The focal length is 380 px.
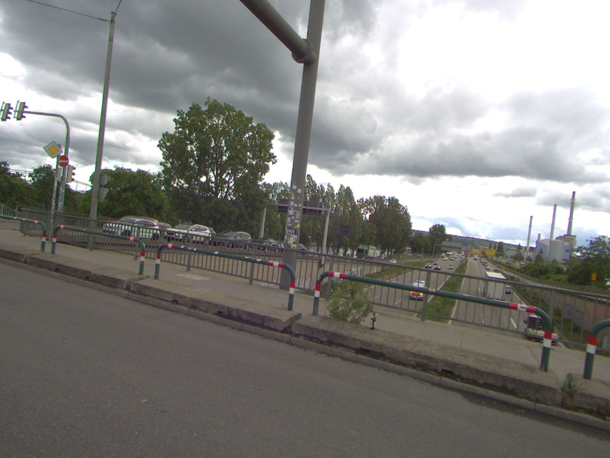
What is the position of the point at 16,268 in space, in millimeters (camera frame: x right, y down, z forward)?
(-6506, 850, 8484)

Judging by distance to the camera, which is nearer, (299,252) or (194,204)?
(299,252)

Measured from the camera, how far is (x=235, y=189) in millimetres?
50618

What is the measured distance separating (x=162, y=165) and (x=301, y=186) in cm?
4722

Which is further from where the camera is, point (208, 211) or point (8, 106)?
point (208, 211)

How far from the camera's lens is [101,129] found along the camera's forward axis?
67.1 ft

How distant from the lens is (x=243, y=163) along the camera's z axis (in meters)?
51.2

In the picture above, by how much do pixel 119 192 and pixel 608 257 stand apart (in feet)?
303

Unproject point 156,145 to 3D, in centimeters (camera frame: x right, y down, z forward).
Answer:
(-1958, -1052, 4997)

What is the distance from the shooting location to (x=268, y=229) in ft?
218

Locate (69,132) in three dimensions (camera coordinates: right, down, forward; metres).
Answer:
(-11.90, -4.69, 19.16)

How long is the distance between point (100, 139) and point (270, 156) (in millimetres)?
34819

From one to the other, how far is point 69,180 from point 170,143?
1255 inches

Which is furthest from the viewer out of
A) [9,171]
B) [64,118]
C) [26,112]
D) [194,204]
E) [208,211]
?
[194,204]

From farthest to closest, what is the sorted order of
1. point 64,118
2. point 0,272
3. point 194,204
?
1. point 194,204
2. point 64,118
3. point 0,272

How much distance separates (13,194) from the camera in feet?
105

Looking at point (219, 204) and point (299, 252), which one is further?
point (219, 204)

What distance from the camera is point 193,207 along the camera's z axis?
55.7 meters

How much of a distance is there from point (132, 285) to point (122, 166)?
38086 mm

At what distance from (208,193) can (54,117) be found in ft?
102

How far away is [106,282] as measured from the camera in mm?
7238

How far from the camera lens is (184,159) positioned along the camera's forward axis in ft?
172

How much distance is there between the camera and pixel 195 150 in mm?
48334
